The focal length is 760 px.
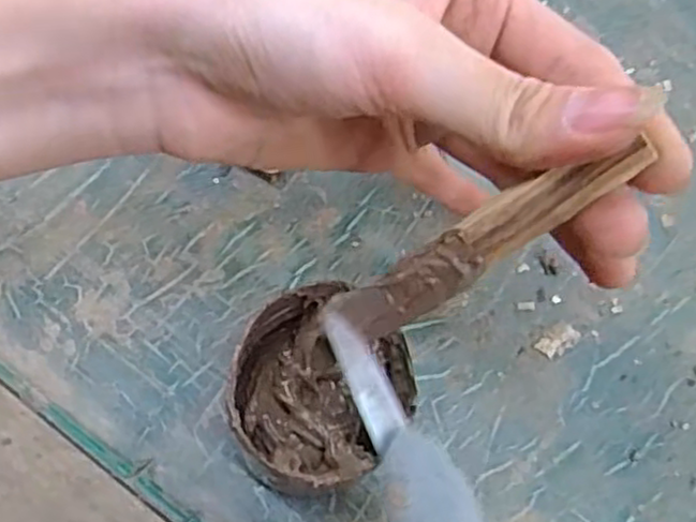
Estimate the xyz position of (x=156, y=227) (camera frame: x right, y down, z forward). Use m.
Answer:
(-0.067, -0.012, 0.267)

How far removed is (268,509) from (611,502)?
0.365 ft

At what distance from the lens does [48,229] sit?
0.26 m

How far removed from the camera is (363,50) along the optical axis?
14.8 cm

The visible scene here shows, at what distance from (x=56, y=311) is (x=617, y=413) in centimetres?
19.1

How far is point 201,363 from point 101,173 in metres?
0.08

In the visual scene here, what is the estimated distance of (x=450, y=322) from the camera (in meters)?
0.27

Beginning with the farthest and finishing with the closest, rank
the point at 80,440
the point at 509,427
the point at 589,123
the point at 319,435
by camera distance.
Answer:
the point at 509,427, the point at 80,440, the point at 319,435, the point at 589,123

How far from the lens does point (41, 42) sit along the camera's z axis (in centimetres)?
16.7

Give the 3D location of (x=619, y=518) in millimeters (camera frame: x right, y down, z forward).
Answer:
(88, 83, 248)

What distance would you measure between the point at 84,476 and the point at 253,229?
0.330ft

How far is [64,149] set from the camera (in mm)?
185

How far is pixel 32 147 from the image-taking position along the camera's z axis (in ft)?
0.60

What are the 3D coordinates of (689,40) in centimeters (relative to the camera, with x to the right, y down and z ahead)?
(12.6, -8.2, 28.4)

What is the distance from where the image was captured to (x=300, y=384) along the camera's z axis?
21.5 centimetres

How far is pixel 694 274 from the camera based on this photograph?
0.27 m

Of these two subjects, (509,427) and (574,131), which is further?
(509,427)

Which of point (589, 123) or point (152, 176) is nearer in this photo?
point (589, 123)

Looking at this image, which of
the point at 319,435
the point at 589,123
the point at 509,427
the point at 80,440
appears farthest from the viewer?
the point at 509,427

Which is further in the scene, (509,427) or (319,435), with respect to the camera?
(509,427)

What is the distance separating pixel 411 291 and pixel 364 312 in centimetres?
1.3

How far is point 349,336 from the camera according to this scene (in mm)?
182

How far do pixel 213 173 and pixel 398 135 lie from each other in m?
0.09
